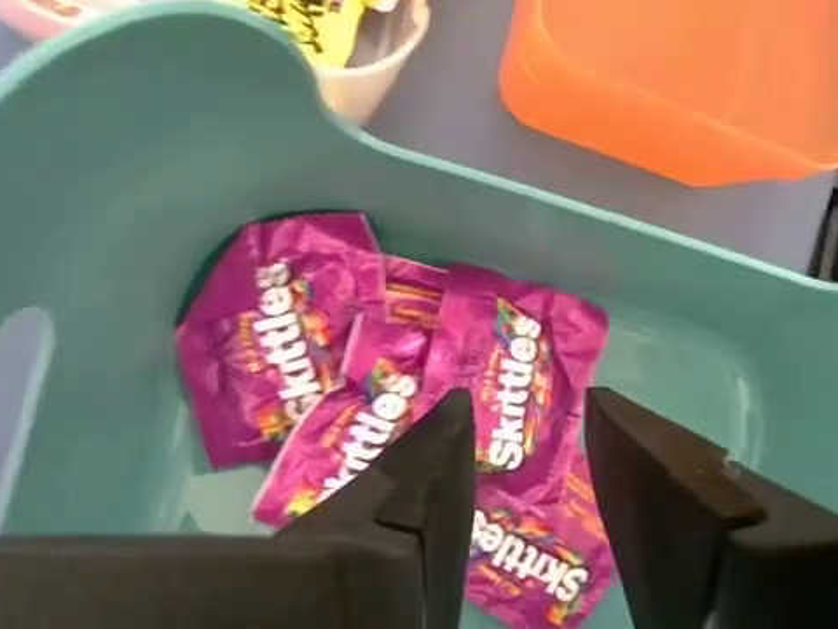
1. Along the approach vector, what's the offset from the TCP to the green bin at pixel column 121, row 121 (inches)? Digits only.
0.8
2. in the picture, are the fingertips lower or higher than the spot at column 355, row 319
lower
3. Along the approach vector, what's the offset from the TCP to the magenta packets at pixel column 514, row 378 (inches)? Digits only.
4.1
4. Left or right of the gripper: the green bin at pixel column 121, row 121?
left
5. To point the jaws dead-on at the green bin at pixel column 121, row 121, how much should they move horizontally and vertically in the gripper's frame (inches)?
3.1 to the left, 2.1 up
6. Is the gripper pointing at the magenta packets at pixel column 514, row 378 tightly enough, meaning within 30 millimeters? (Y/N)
N
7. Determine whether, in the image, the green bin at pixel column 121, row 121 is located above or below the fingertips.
above
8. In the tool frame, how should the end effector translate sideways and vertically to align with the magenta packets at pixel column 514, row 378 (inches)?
0.2 to the right, 1.6 down
